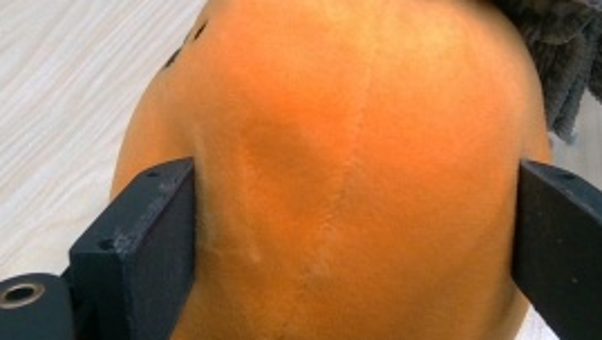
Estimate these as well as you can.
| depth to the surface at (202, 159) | 9 centimeters |
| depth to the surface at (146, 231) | 7 centimeters |
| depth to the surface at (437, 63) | 8 centimeters |
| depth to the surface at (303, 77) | 8 centimeters |
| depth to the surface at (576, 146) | 24 centimeters |
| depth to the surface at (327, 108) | 8 centimeters |
